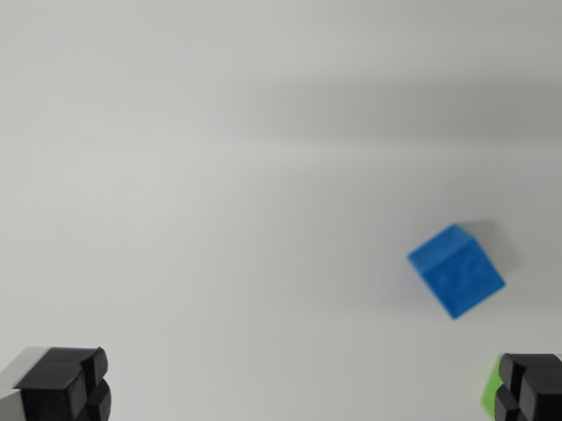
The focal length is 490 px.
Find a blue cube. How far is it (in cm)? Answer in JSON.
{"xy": [456, 270], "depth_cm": 42.0}
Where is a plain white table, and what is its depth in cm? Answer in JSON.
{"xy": [238, 175], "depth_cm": 44.5}
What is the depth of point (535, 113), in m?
0.439
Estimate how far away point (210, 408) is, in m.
0.497
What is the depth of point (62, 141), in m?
0.436
